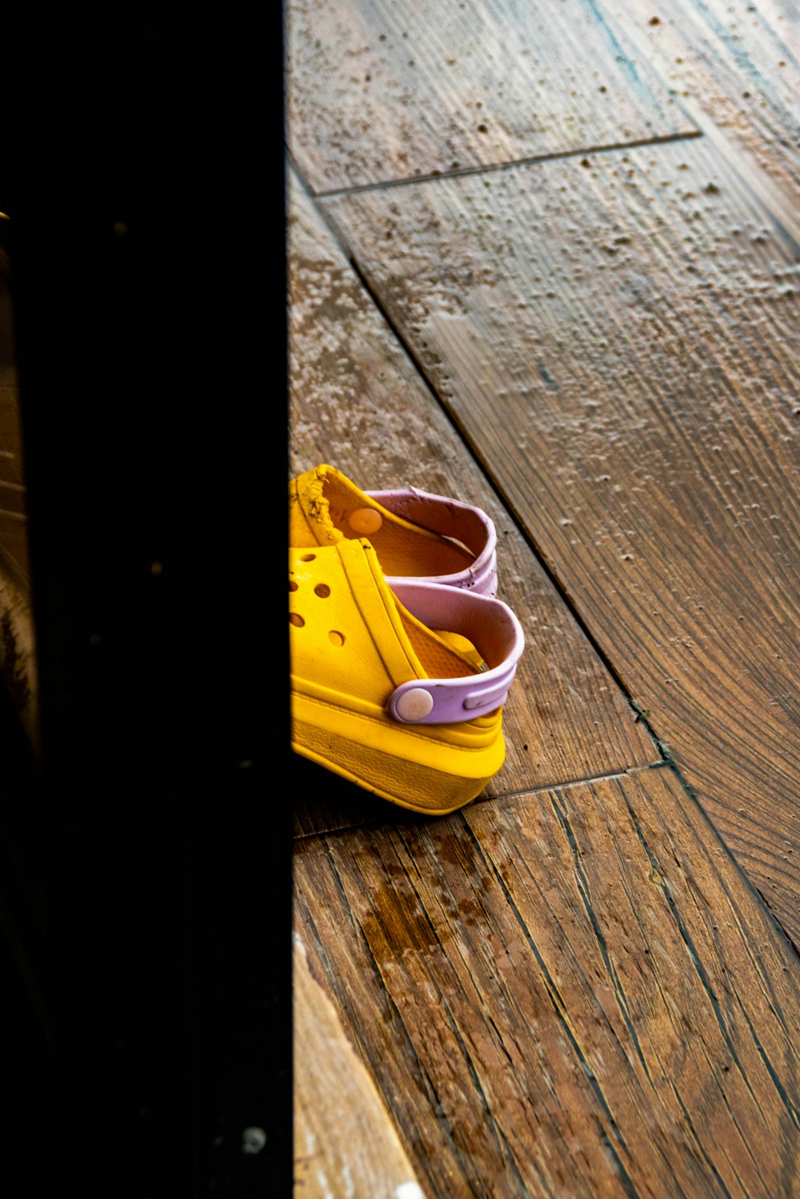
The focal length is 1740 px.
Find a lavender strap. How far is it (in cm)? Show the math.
Location: (482, 635)
Edges: (446, 722), (470, 592)
Apparent span = √((470 − 446)² + (722 − 592)²) = 132 px
Actual span ≈ 6.0 cm
Distance = focal length × actual span / apparent span = 1740 × 6.0 / 132 = 79.1 cm
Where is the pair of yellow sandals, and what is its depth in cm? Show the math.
Location: (398, 640)
Edges: (338, 470), (435, 813)
Apparent span = √((435 − 338)² + (813 − 470)²) = 356 px
Actual span ≈ 16.0 cm
Distance = focal length × actual span / apparent span = 1740 × 16.0 / 356 = 78.2 cm
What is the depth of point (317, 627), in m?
0.774
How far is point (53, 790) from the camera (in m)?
0.506
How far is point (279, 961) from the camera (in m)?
0.519
